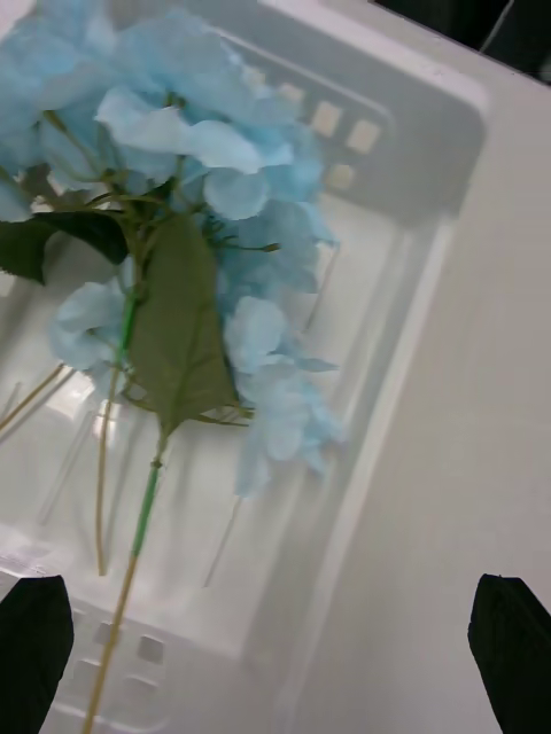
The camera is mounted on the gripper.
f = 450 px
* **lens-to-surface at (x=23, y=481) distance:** 27.6 centimeters
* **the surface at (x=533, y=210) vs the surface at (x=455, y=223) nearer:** The surface at (x=455, y=223)
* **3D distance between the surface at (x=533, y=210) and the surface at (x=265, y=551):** 34.6 centimeters
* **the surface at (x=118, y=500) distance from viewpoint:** 28.2 centimeters
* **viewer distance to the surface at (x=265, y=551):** 29.2 centimeters
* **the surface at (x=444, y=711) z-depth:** 30.2 centimeters
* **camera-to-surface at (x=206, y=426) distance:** 29.7 centimeters
